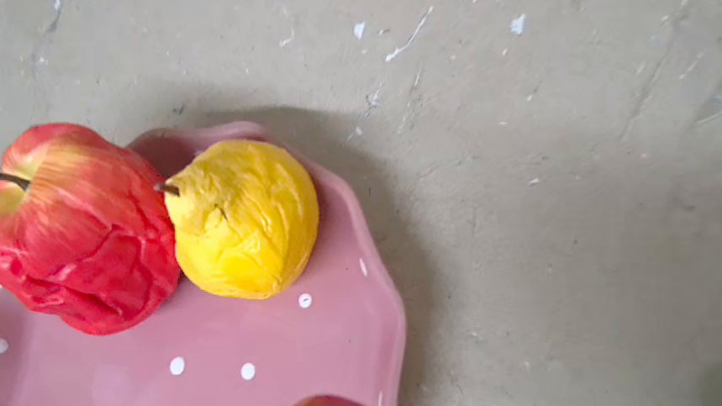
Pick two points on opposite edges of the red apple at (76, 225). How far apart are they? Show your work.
Real size ≈ 6.1 cm
Endpoints: (34, 309), (117, 147)
Size in the image = √((117 - 34)² + (309 - 147)²) = 182 px
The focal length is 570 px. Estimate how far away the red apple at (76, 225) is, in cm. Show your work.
Distance from the camera = focal length · real size / size in the image = 570 · 6.1 / 182 = 19.1 cm
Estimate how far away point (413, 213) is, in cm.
23.1
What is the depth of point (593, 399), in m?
0.196
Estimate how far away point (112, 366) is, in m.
0.245
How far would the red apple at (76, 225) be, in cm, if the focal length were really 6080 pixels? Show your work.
Distance from the camera = focal length · real size / size in the image = 6080 · 6.1 / 182 = 203.8 cm
